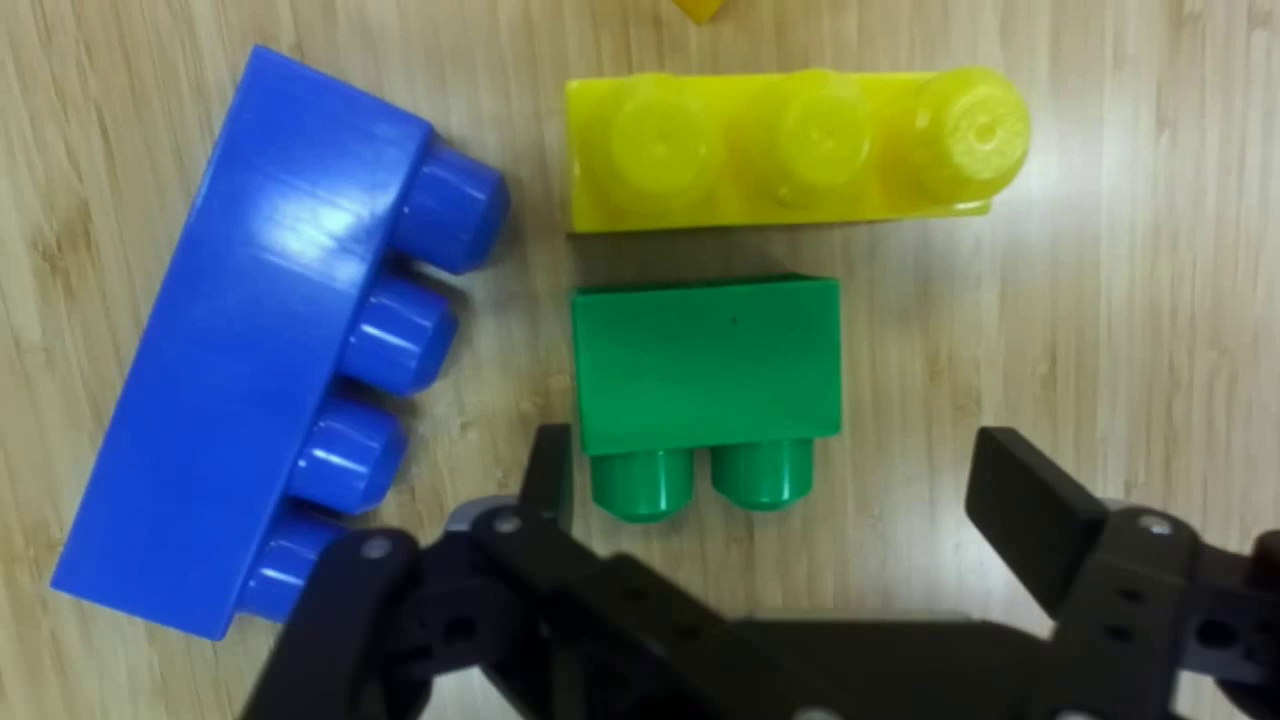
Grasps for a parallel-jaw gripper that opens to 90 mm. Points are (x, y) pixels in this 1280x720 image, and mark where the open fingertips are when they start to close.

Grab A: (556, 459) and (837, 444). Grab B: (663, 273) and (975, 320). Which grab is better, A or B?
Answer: A

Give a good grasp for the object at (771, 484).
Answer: [[535, 402], [846, 372]]

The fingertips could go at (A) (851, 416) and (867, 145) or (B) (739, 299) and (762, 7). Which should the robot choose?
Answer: B

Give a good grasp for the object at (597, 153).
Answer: [[764, 274], [768, 31]]

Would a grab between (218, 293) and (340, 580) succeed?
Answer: No

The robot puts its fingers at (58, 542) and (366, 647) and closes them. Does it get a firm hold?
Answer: No

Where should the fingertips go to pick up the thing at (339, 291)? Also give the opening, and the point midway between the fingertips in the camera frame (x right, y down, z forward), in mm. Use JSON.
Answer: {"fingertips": [[150, 294], [465, 422]], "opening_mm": 79, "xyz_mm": [-81, -1, 182]}

